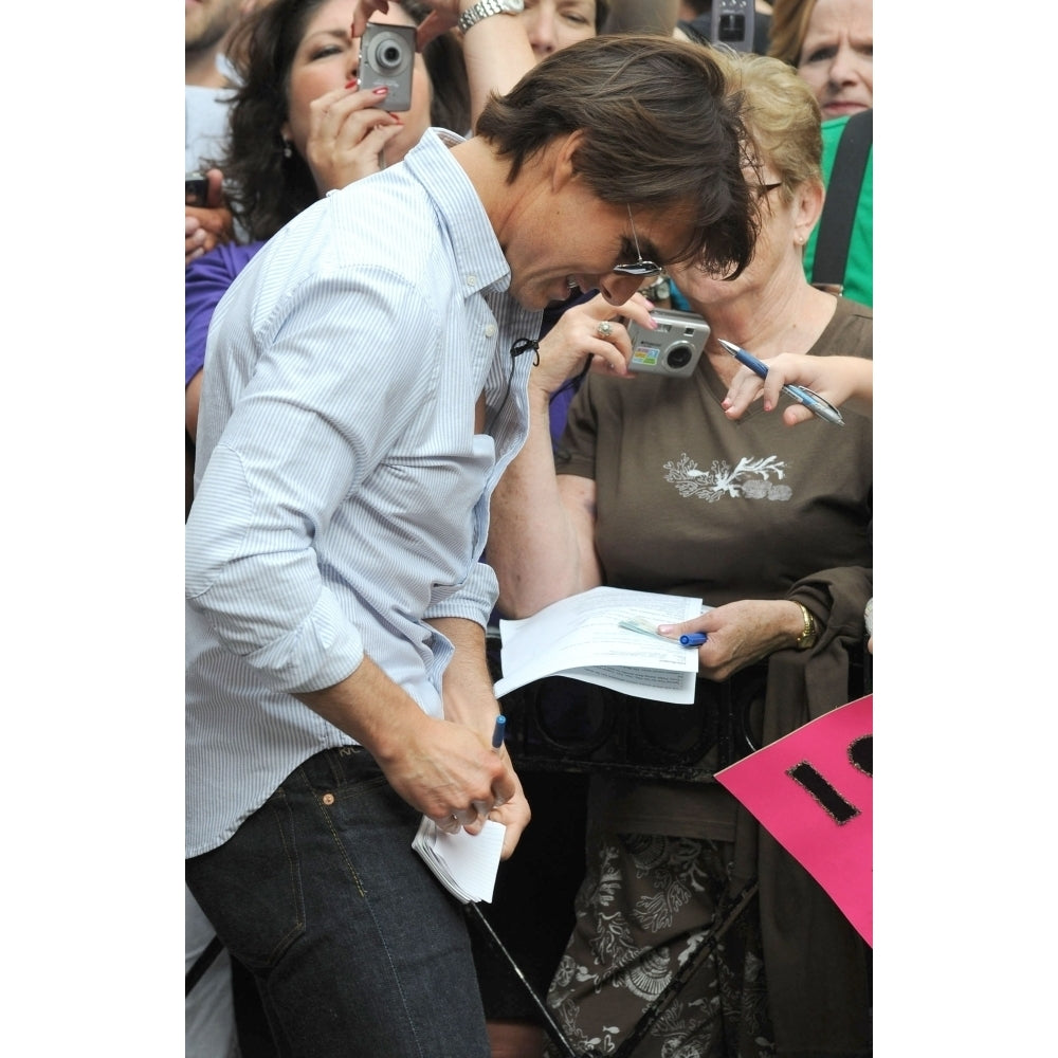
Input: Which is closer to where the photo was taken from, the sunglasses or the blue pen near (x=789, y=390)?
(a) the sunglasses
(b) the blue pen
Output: (a) the sunglasses
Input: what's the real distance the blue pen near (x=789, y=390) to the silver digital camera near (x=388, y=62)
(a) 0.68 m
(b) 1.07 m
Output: (a) 0.68 m
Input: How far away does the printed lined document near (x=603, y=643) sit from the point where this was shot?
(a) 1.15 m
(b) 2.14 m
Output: (b) 2.14 m
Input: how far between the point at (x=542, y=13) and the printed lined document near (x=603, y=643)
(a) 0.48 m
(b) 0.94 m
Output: (b) 0.94 m
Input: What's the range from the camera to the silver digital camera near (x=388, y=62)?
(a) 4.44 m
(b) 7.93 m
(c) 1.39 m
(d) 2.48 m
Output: (d) 2.48 m
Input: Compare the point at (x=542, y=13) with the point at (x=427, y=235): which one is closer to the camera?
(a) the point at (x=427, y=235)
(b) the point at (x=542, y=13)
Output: (a) the point at (x=427, y=235)
